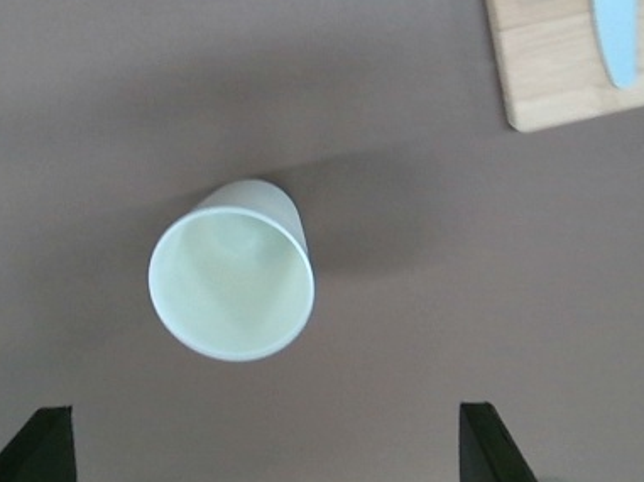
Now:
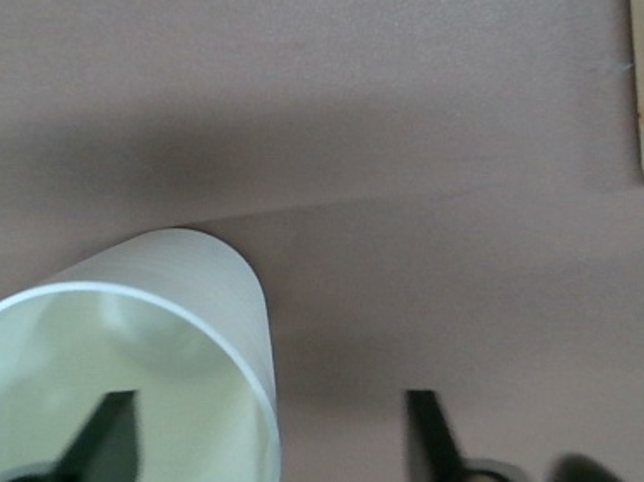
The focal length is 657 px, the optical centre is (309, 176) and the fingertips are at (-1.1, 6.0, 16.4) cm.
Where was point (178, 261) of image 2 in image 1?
[254, 194]
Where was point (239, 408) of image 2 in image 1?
[293, 268]
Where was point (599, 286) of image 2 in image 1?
[490, 191]
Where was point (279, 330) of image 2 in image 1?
[309, 230]
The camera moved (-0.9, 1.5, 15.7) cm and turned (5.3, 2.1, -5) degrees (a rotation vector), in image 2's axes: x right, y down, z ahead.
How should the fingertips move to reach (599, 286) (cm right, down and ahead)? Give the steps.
Match in image 1: (490, 191)
Lens distortion: small
Without the rotation = (490, 191) rotated by (-5.3, -2.1, 5) degrees = (461, 266)
Disparity in x = 461 − 599 = -138 px
Pixels from centre = 461 − 309 = 152 px
Depth = (focal length × move right − pixels from centre × move ahead) / disparity = (657 × (-0.9) − 152 × 15.7) / (-138) = (-591.3 − 2386.4) / (-138) = -2977.7 / (-138) = 21.6 cm
Right of the camera = (x − centre x) × depth / focal length = (599 − 309) × 21.6 / 657 = 9.5 cm
Down from the camera = (y − centre y) × depth / focal length = (286 − 176) × 21.6 / 657 = 3.6 cm
Offset = (right, down, depth) − fingertips = (9.5, 3.6, 21.6) − (-1.1, 6.0, 16.4) = (10.6, -2.4, 5.2) cm
Would closing now pinch that exact spot? no
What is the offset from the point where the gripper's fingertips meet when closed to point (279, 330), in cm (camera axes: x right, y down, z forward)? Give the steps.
Match in image 1: (309, 230)
Lens distortion: small
Without the rotation = (309, 230) rotated by (-5.3, -2.1, 5) degrees = (277, 291)
Disparity in y = 291 − 330 = -39 px
Pixels from centre = 291 − 176 = 115 px
Depth = (focal length × move down − pixels from centre × move ahead) / disparity = (657 × 1.5 − 115 × 15.7) / (-39) = (985.5 − 1805.5) / (-39) = -820 / (-39) = 21.0 cm
Right of the camera = (x − centre x) × depth / focal length = (279 − 309) × 21.0 / 657 = -1.0 cm
Down from the camera = (y − centre y) × depth / focal length = (330 − 176) × 21.0 / 657 = 4.9 cm
Offset = (right, down, depth) − fingertips = (-1.0, 4.9, 21.0) − (-1.1, 6.0, 16.4) = (0.1, -1.1, 4.6) cm
Would closing now pinch that exact spot? no
